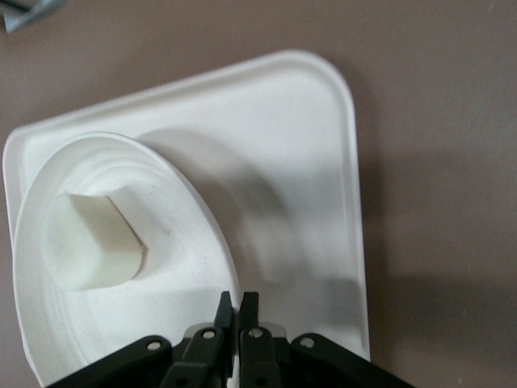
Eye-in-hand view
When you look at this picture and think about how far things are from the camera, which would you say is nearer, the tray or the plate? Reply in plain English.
The tray is closer to the camera.

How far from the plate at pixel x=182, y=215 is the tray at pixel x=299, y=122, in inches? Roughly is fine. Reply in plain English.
Close to 4 in.

